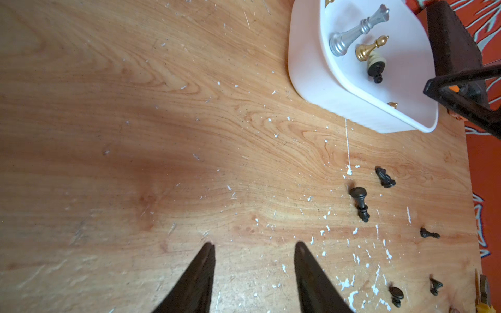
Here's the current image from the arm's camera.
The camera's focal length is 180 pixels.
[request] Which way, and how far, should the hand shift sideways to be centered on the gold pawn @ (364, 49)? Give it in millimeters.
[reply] 175 mm right
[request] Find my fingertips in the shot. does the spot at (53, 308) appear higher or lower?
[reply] lower
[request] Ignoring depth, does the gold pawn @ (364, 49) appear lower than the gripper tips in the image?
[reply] no
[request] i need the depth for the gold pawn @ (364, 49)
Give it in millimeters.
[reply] 276 mm
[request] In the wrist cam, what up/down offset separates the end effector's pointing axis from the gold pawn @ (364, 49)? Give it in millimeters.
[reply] 97 mm up
